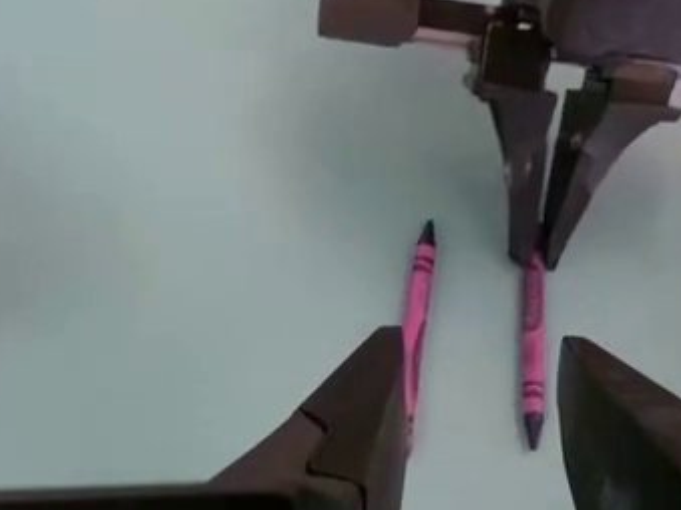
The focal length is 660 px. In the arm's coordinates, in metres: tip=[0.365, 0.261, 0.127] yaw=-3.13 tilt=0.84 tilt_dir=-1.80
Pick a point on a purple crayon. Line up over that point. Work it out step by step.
Purple crayon: at (531, 290)
Spot straight below the gripper: (362, 464)
Offset right in the picture ≈ 0.065 m
Offset up in the picture ≈ 0.069 m
Picture right, in the arm's axes = (cos(yaw), sin(yaw)) = (cos(-3.13), sin(-3.13)) = (-1.000, -0.012)
Picture up, in the arm's axes = (-sin(yaw), cos(yaw)) = (0.012, -1.000)
Move = offset right × picture right + offset up × picture up = 0.065 × (-1.000, -0.012) + 0.069 × (0.012, -1.000) = (-0.064, -0.070) m
Target = tip + move = (0.365, 0.261) + (-0.064, -0.070) = (0.301, 0.191) m
Length of the move = √((-0.064)² + (-0.070)²) = 0.095 m
Already lined up (within 0.02 m)? 0.095 ≥ 0.02, so no
